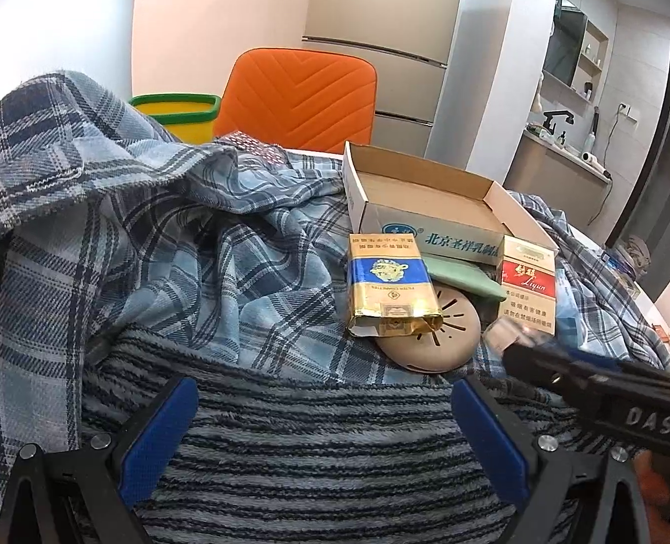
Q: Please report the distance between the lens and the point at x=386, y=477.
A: 98 mm
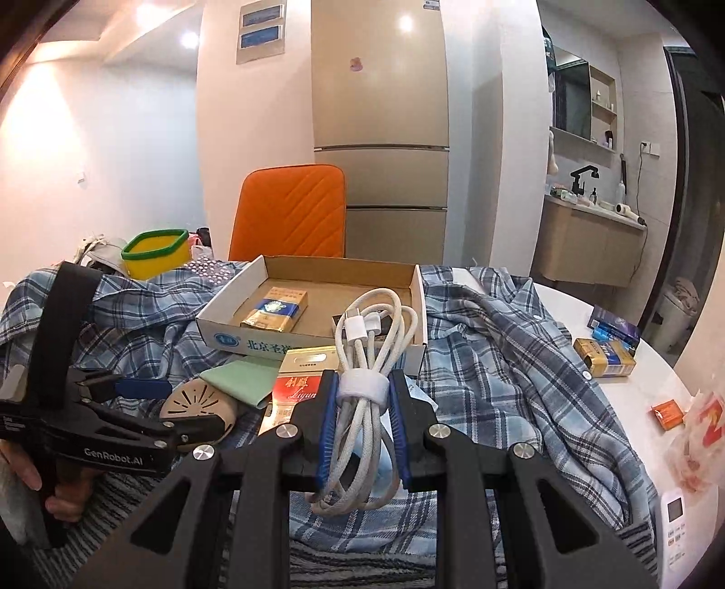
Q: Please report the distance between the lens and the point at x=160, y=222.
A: 2402 mm
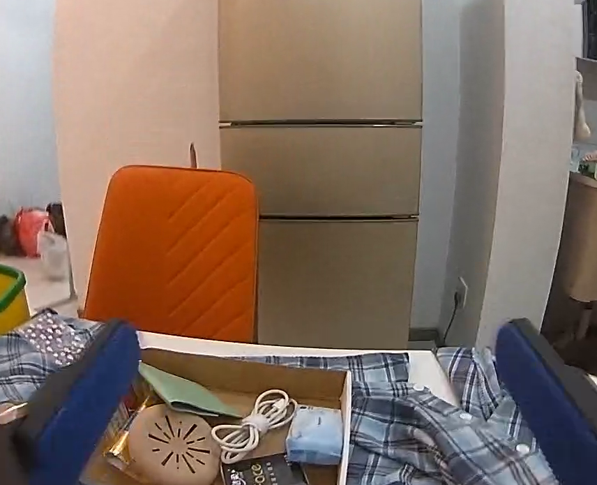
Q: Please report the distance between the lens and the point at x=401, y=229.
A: 1100 mm
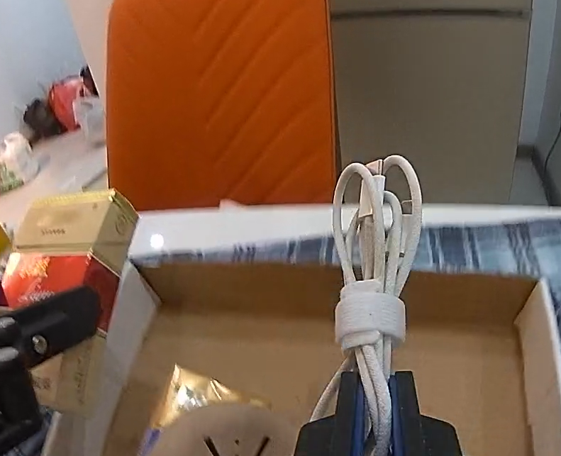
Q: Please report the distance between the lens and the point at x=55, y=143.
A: 2517 mm
